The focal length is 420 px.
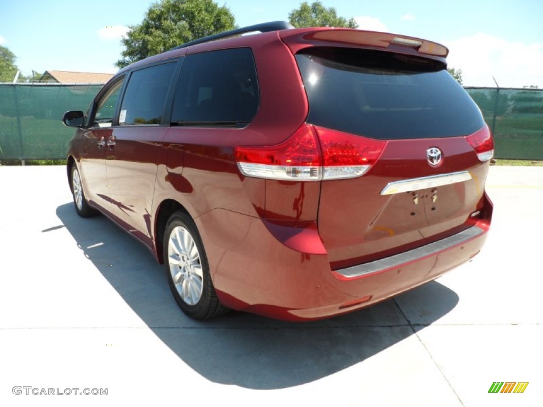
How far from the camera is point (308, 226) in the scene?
2.05 meters

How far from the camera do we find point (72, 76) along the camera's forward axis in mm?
56125

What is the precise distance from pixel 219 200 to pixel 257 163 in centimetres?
36

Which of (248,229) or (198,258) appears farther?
(198,258)

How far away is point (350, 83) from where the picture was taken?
2238mm

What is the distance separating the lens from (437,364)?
8.09ft

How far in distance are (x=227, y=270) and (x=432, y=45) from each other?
191 cm

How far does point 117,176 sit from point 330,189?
251 centimetres

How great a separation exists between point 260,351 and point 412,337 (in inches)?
39.3

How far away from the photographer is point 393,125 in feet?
7.33

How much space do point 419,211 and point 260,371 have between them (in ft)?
4.22

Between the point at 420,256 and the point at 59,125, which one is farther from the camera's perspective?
the point at 59,125

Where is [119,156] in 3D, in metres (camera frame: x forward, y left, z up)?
(3.78, 1.37, 0.42)

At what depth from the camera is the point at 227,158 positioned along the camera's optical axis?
7.50ft

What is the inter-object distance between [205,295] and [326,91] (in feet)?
4.79

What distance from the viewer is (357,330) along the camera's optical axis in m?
2.83

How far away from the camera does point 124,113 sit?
389cm

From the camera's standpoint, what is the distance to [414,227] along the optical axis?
2.40 meters

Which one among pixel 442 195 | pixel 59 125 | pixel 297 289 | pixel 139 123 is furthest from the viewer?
pixel 59 125

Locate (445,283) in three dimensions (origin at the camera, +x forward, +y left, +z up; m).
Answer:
(3.56, -1.47, -0.68)

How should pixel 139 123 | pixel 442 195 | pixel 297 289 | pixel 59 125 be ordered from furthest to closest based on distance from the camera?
pixel 59 125 → pixel 139 123 → pixel 442 195 → pixel 297 289

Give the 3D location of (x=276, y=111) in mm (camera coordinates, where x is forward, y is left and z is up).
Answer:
(2148, -26, 469)

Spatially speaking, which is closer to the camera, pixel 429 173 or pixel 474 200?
pixel 429 173
